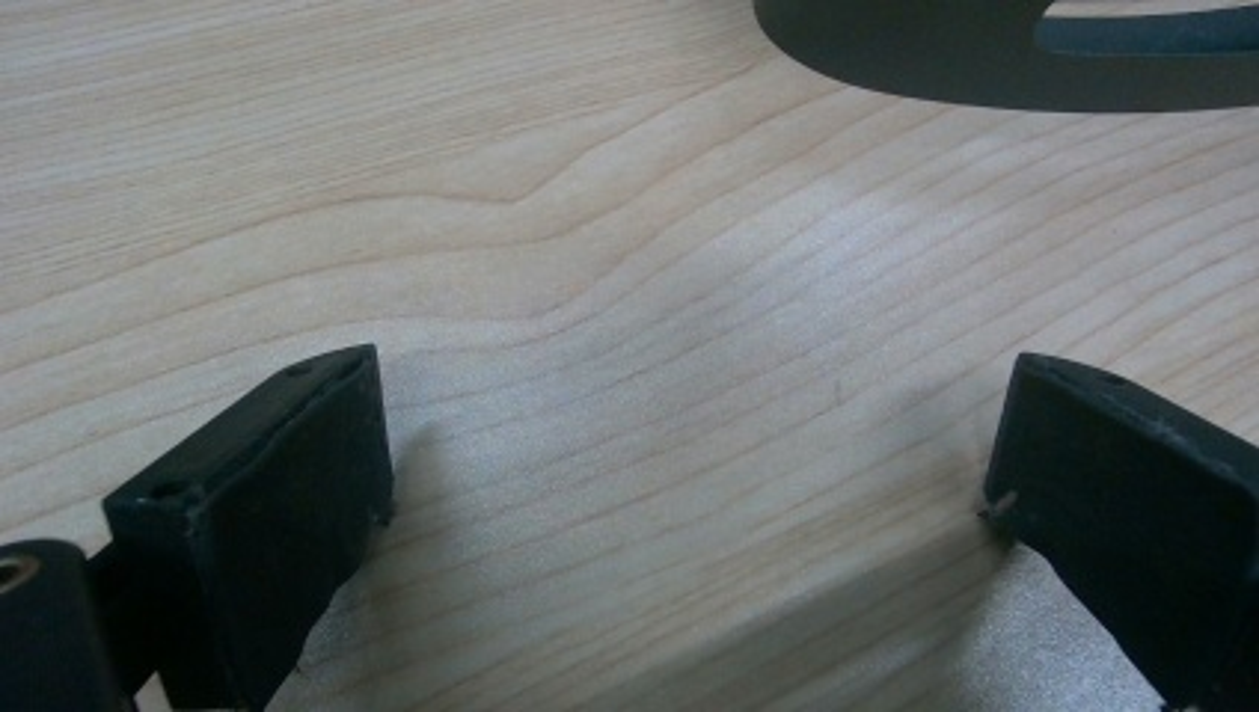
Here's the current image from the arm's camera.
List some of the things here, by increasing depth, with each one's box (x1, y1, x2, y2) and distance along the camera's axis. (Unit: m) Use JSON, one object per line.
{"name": "black plastic object", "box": [0, 347, 392, 709], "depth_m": 0.062}
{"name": "black plastic object", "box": [986, 353, 1259, 709], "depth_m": 0.069}
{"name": "black plastic object", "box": [754, 0, 1259, 113], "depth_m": 0.127}

